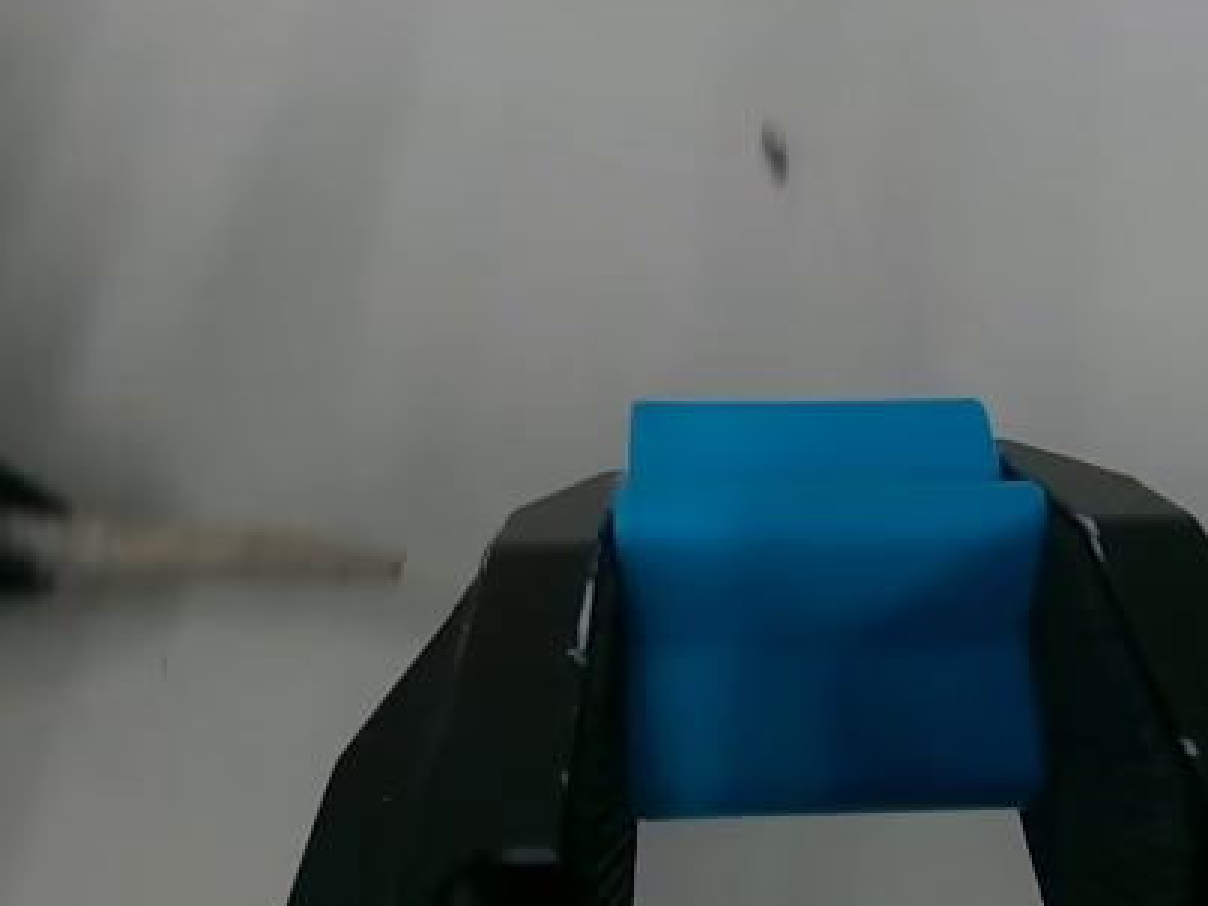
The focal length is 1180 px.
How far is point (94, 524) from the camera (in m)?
0.147
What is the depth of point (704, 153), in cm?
15.8
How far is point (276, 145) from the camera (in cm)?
16.9
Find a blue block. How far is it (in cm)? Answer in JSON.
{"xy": [829, 560], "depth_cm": 7.6}
